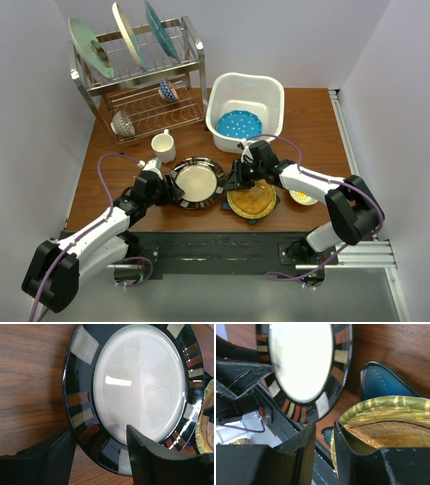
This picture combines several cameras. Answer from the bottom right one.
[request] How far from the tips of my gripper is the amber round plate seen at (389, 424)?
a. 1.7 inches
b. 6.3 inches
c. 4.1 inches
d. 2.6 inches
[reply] d
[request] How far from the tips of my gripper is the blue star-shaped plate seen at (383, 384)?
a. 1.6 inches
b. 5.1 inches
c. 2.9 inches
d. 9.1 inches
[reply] c
